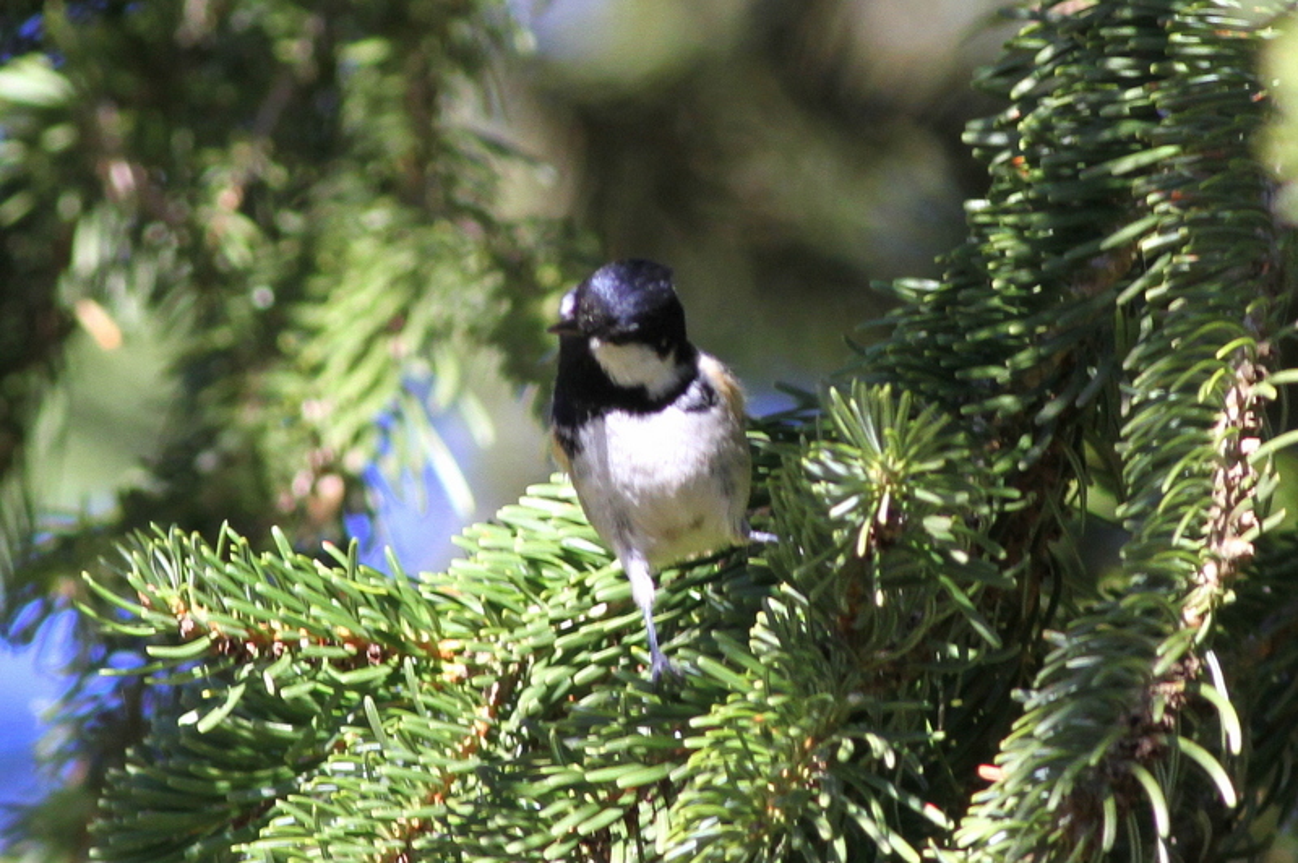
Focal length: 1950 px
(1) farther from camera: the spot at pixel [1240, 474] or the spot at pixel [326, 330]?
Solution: Probably the spot at pixel [326, 330].
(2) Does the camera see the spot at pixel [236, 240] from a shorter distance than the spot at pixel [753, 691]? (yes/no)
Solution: No
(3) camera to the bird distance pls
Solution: That's 18.2 inches.
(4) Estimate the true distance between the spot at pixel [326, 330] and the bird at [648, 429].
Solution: Somewhere around 3.4 inches.
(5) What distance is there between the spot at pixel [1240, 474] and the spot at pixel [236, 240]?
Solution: About 10.7 inches.
